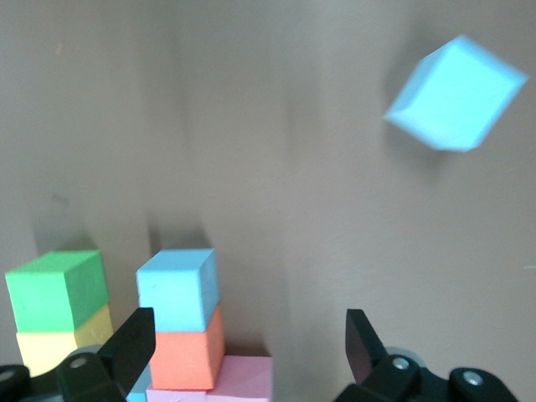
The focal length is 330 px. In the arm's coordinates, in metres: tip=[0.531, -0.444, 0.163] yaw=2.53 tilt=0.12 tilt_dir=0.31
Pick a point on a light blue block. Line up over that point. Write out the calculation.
Light blue block: pixel (177, 280)
Going straight down, the gripper lands at: (272, 234)
Offset right in the image ≈ -0.081 m
Offset up in the image ≈ -0.026 m
Image right, in the arm's axes = (cos(yaw), sin(yaw)) = (cos(2.53), sin(2.53)) = (-0.819, 0.574)
Image up, in the arm's axes = (-sin(yaw), cos(yaw)) = (-0.574, -0.819)
Move = offset right × image right + offset up × image up = -0.081 × (-0.819, 0.574) + (-0.026) × (-0.574, -0.819) = (0.081, -0.025) m
New position = tip + move = (0.531, -0.444) + (0.081, -0.025) = (0.612, -0.469) m
Distance to move = √(0.081² + (-0.025)²) = 0.085 m
Lined up already (within 0.02 m)? 0.085 ≥ 0.02, so no
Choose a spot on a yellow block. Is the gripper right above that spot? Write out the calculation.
Yellow block: pixel (43, 349)
Going straight down, the gripper lands at: (272, 234)
Offset right in the image ≈ -0.223 m
Offset up in the image ≈ -0.102 m
Image right, in the arm's axes = (cos(yaw), sin(yaw)) = (cos(2.53), sin(2.53)) = (-0.819, 0.574)
Image up, in the arm's axes = (-sin(yaw), cos(yaw)) = (-0.574, -0.819)
Move = offset right × image right + offset up × image up = -0.223 × (-0.819, 0.574) + (-0.102) × (-0.574, -0.819) = (0.241, -0.044) m
New position = tip + move = (0.531, -0.444) + (0.241, -0.044) = (0.772, -0.488) m
Distance to move = √(0.241² + (-0.044)²) = 0.245 m
Lined up (within 0.02 m)? 0.245 ≥ 0.02, so no
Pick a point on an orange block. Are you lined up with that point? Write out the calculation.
Orange block: pixel (187, 359)
Going straight down, the gripper lands at: (272, 234)
Offset right in the image ≈ -0.078 m
Offset up in the image ≈ -0.105 m
Image right, in the arm's axes = (cos(yaw), sin(yaw)) = (cos(2.53), sin(2.53)) = (-0.819, 0.574)
Image up, in the arm's axes = (-sin(yaw), cos(yaw)) = (-0.574, -0.819)
Move = offset right × image right + offset up × image up = -0.078 × (-0.819, 0.574) + (-0.105) × (-0.574, -0.819) = (0.124, 0.041) m
New position = tip + move = (0.531, -0.444) + (0.124, 0.041) = (0.655, -0.403) m
Distance to move = √(0.124² + 0.041²) = 0.131 m
Lined up (within 0.02 m)? 0.131 ≥ 0.02, so no
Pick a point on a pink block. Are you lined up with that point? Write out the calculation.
Pink block: pixel (244, 380)
Going straight down, the gripper lands at: (272, 234)
Offset right in the image ≈ -0.028 m
Offset up in the image ≈ -0.144 m
Image right, in the arm's axes = (cos(yaw), sin(yaw)) = (cos(2.53), sin(2.53)) = (-0.819, 0.574)
Image up, in the arm's axes = (-sin(yaw), cos(yaw)) = (-0.574, -0.819)
Move = offset right × image right + offset up × image up = -0.028 × (-0.819, 0.574) + (-0.144) × (-0.574, -0.819) = (0.106, 0.102) m
New position = tip + move = (0.531, -0.444) + (0.106, 0.102) = (0.637, -0.342) m
Distance to move = √(0.106² + 0.102²) = 0.147 m
Lined up (within 0.02 m)? 0.147 ≥ 0.02, so no
